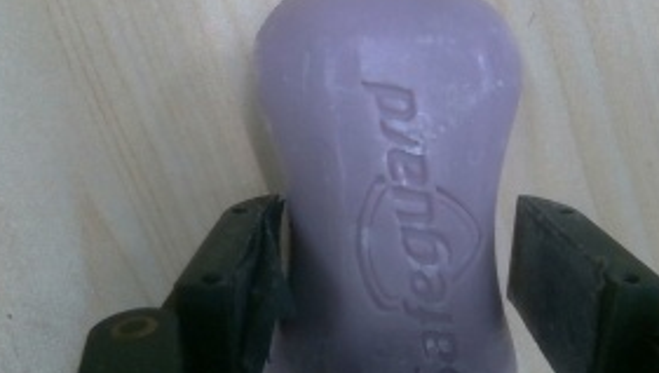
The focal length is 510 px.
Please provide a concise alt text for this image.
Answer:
A purple Safeguard soap bar lies on a pale wood-grain surface between two black gripper fingers.
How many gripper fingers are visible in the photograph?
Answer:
Two gripper fingers are visible.
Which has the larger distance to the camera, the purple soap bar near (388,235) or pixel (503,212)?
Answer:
Comparing pixel (503,212) and the purple soap bar near (388,235), the more distant object is pixel (503,212).
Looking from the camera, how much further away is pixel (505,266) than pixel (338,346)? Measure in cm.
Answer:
From the camera, pixel (505,266) is more distant than pixel (338,346) by 3.2 centimetres.
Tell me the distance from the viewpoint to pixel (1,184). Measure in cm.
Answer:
Along the camera's viewing axis, pixel (1,184) is 11.0 centimetres out.
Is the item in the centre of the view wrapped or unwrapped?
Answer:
It is unwrapped.
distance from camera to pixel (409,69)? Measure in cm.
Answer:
The distance from the camera to pixel (409,69) is 8.9 centimetres.
